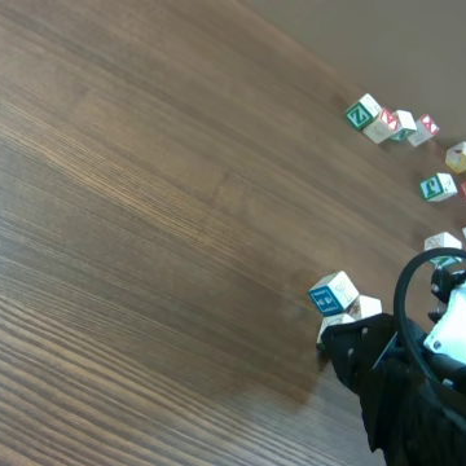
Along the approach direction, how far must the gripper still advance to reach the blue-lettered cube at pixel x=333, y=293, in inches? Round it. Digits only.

11

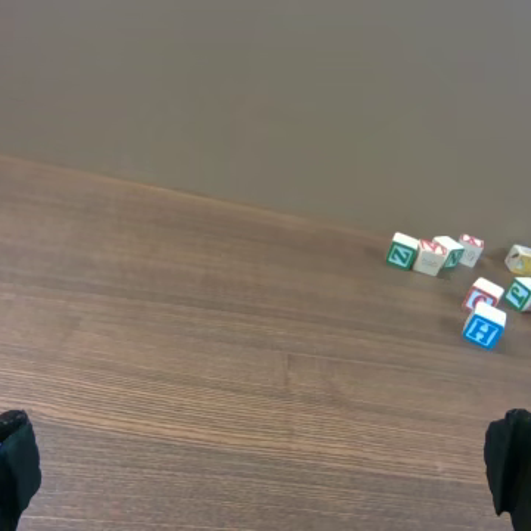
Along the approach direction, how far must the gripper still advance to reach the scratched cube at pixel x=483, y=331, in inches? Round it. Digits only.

12

